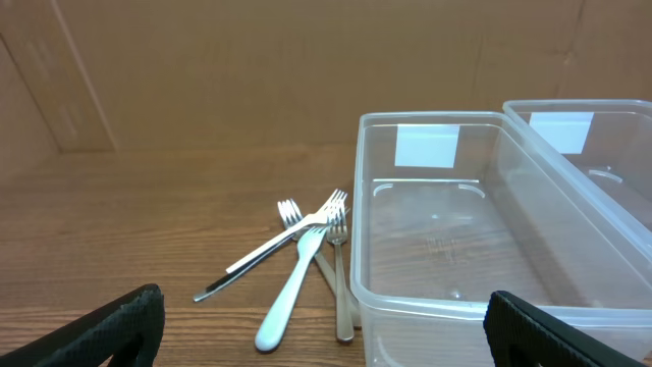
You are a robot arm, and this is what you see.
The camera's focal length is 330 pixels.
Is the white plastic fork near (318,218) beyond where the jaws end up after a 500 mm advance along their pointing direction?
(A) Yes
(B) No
B
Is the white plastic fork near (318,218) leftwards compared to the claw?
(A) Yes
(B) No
A
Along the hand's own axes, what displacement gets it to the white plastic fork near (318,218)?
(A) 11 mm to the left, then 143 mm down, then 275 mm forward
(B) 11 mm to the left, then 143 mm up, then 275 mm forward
A
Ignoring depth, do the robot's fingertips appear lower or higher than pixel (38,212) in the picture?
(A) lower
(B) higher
A
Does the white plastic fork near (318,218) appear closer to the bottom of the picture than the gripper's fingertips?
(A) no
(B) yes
A
